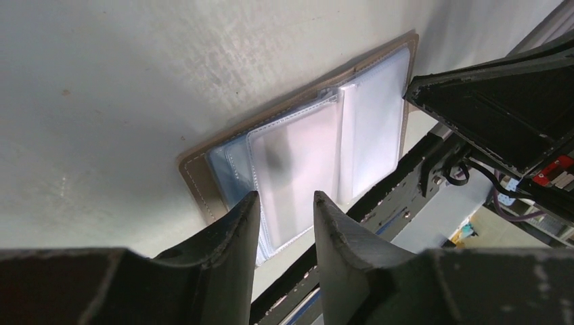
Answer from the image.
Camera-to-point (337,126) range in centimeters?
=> Around 16.4 centimeters.
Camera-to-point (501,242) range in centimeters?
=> Around 376.1 centimeters.
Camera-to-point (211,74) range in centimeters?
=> Around 10.9 centimeters.
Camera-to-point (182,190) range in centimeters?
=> Around 12.9 centimeters.
